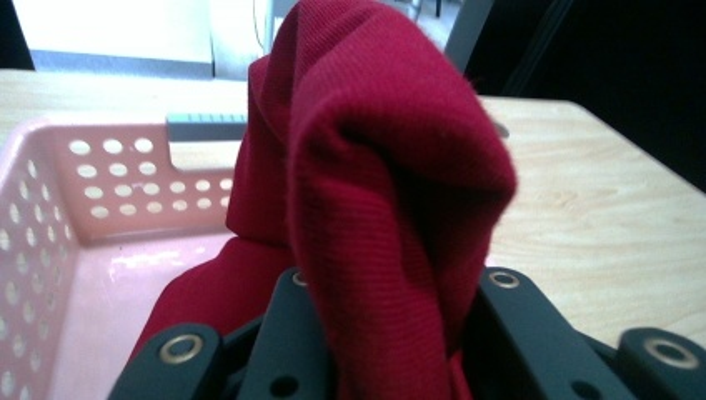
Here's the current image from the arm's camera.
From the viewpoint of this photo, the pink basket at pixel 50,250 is 185 mm away.
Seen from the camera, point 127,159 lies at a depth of 208 mm.
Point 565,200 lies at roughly 390 mm from the camera.
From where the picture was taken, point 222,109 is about 378 mm away.
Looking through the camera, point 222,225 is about 260 mm away.
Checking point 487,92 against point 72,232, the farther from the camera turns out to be point 487,92.
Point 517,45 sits 1457 mm from the camera.
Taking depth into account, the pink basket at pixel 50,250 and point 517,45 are 1648 mm apart.
